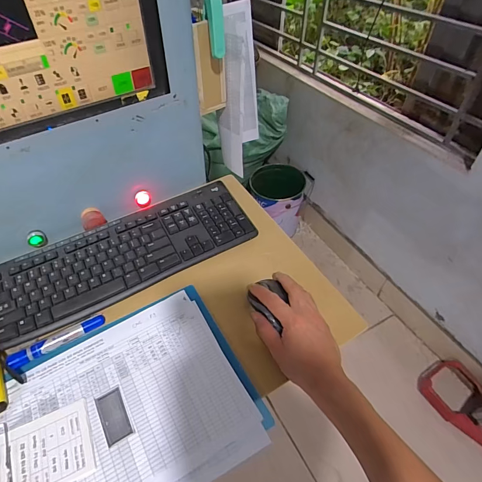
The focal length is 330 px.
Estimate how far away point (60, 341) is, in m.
0.467
